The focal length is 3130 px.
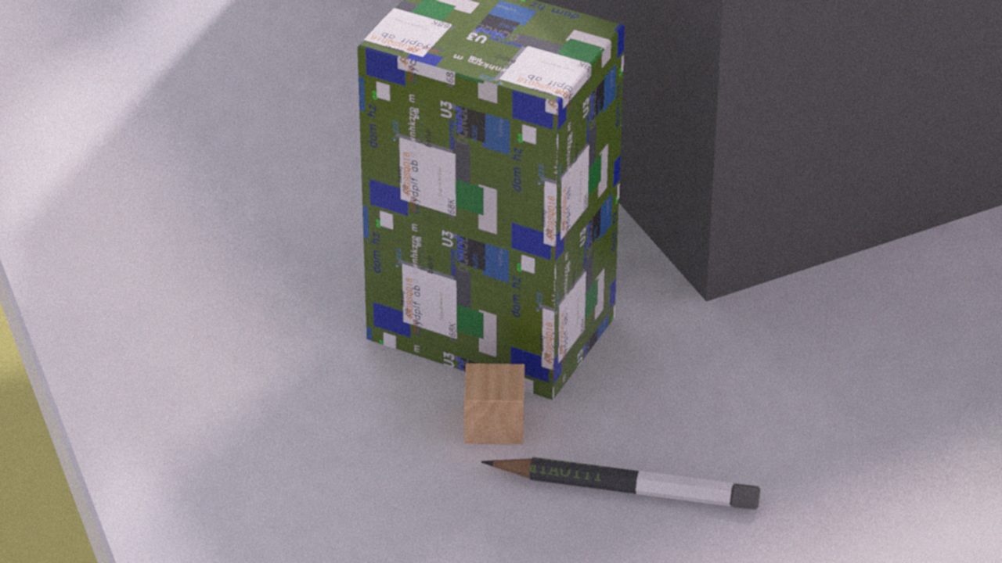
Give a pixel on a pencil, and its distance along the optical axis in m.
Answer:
(632, 482), 1.310 m

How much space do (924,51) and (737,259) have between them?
125mm

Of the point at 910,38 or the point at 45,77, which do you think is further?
the point at 45,77

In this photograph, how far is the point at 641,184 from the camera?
1.443 meters

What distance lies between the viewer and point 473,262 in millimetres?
1335

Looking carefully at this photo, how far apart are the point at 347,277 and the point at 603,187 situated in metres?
0.148

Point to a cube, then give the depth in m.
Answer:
(494, 403), 1.325 m

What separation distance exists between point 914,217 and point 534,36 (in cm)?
24.3

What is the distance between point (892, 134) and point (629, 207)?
131mm

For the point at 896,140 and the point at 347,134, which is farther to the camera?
the point at 347,134

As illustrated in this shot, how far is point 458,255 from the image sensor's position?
1.337 m

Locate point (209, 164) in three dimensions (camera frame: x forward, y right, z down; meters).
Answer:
(1.496, -0.139, -0.056)

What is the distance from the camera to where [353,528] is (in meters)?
1.299

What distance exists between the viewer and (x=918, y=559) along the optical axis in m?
1.285

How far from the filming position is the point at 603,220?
1.353 metres

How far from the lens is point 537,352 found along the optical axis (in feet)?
4.424

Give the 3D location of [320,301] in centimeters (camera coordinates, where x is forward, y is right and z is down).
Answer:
(141.5, -8.1, 0.9)

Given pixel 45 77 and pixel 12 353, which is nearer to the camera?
pixel 45 77

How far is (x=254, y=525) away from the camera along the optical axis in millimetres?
1300
